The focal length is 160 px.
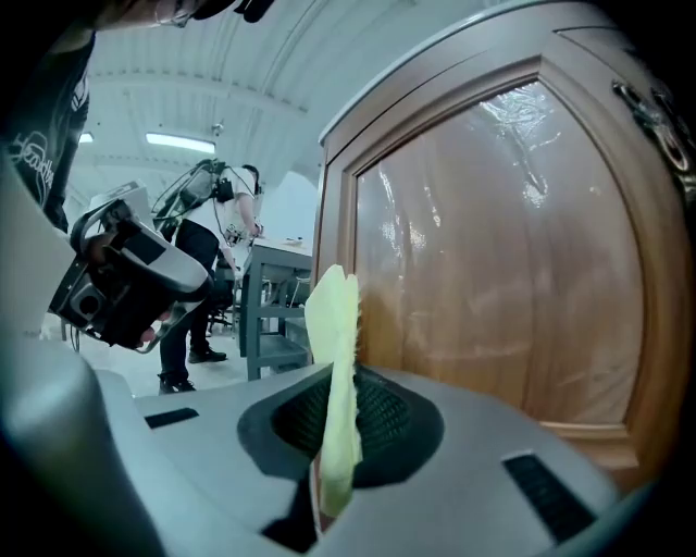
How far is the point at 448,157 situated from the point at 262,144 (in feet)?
10.614

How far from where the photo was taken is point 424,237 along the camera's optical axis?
88 mm

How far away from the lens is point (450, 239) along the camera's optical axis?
0.076 metres

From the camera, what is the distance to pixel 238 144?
192.9cm

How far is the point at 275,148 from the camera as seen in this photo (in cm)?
216.1

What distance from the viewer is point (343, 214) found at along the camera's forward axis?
5.83 inches

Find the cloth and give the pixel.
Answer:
(335, 364)

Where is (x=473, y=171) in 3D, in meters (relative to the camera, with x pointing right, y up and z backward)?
(0.065, 0.057, -0.064)

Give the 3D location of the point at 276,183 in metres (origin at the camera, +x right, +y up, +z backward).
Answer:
(-1.391, 1.912, -2.821)

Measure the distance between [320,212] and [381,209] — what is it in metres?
0.092

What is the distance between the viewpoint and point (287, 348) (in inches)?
37.28

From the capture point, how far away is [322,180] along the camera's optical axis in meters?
0.191

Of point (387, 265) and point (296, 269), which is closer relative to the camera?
point (387, 265)

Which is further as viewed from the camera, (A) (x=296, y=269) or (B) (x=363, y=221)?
(A) (x=296, y=269)

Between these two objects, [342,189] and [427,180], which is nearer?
[427,180]

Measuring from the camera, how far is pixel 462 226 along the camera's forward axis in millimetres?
71

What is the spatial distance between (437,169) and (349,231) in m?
0.082
